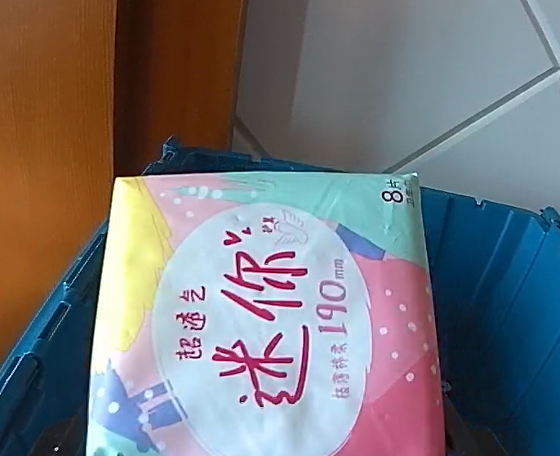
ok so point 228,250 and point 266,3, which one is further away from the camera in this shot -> point 266,3
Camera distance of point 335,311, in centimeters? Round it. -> 9 cm
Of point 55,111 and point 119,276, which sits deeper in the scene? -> point 55,111
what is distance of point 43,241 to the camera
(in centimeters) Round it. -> 59 cm
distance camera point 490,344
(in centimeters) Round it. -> 52 cm
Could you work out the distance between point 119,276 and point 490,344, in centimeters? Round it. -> 52 cm
